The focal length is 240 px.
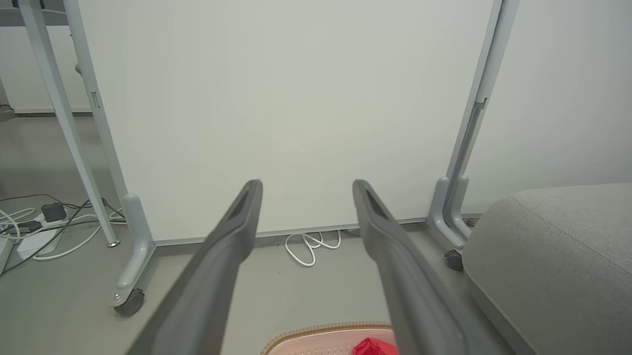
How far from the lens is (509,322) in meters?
0.478

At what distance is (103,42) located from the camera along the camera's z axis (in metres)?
0.496

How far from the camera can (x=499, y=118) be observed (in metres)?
0.759

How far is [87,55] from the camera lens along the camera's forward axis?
0.500 metres

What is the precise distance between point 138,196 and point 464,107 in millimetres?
977

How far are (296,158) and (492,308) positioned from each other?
0.603 m

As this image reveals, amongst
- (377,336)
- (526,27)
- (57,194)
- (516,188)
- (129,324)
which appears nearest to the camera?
(377,336)

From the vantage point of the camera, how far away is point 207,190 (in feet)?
2.235

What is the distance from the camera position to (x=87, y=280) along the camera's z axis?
67.2 centimetres

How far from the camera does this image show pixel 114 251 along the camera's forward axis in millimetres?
781

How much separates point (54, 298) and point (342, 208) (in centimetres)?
85.9

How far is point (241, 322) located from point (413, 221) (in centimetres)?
64.6

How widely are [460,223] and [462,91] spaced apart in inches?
18.23

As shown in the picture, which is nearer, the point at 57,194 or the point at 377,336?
the point at 377,336

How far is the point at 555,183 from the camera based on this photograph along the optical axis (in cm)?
93.2

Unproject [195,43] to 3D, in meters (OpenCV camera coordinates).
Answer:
(-0.270, -0.282, 0.529)

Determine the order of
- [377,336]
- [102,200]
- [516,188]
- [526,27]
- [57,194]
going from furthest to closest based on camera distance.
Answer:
1. [57,194]
2. [516,188]
3. [102,200]
4. [526,27]
5. [377,336]

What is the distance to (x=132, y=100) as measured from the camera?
0.553 meters

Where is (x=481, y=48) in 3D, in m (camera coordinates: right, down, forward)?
(0.457, -0.335, 0.652)

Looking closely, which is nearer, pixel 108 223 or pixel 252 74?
pixel 252 74

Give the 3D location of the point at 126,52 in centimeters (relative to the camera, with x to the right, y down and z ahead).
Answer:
(-41.7, -25.8, 51.1)

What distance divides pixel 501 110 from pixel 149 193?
3.547 ft

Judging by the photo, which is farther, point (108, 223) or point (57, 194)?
point (57, 194)
